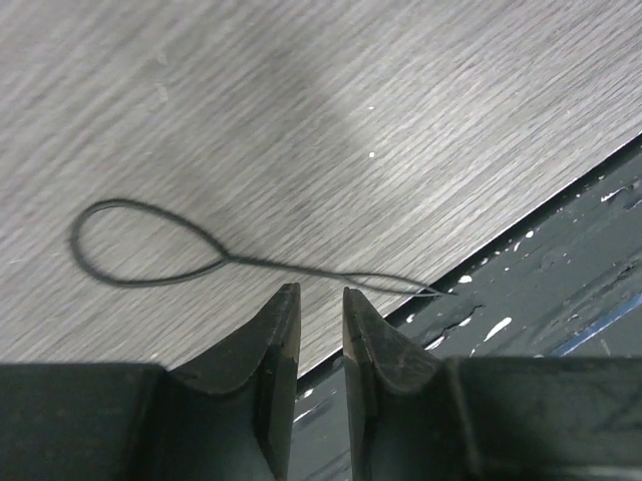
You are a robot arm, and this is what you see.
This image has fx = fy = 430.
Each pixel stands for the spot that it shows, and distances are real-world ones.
Calculate the distance from the spot at pixel <17, 84> to the spot at pixel <636, 210>.
Straight line: 22.8cm.
From the camera's point of view, which is nearer: the spot at pixel <636, 210> or the spot at pixel <317, 59>?
The spot at pixel <317, 59> sits closer.
I want to know how far the spot at pixel <176, 101> is from the camera.
It's about 14.2cm away.
The spot at pixel <237, 98> — depth?
That's 14.3cm.
Say the depth of the spot at pixel <283, 96>.
It's 14.5cm away.
